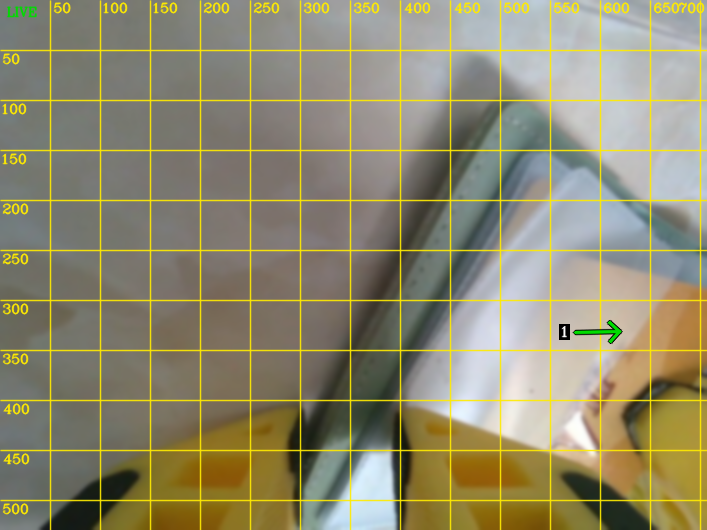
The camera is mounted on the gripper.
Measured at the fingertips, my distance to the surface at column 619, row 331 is 7.2 cm.
